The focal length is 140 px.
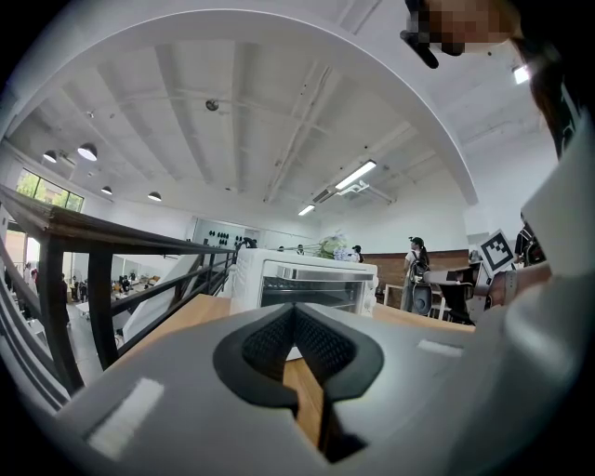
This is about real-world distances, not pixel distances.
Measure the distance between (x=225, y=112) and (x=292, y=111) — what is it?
126.1cm

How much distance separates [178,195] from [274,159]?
13.635ft

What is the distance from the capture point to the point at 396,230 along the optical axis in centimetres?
320.6

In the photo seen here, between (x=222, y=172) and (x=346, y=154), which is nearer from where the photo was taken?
(x=346, y=154)

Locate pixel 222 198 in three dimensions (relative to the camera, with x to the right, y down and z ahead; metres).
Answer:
(-2.934, -1.523, 5.279)

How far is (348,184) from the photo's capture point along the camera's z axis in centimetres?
313.2

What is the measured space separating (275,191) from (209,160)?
8.206ft

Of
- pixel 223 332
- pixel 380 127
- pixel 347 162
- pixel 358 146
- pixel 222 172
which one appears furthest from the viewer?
pixel 222 172

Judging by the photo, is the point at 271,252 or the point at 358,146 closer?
the point at 271,252

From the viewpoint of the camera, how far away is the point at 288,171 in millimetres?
4072

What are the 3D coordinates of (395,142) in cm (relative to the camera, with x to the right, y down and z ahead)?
(198.2, -182.5, 209.2)

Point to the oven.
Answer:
[306, 284]

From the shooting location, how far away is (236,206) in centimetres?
547.1

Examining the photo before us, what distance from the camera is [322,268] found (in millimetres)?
325

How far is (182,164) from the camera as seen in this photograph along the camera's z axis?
3.775 meters

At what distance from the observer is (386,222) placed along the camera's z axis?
139.28 inches

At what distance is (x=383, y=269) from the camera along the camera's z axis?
3.321 metres

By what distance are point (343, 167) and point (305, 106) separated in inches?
75.90
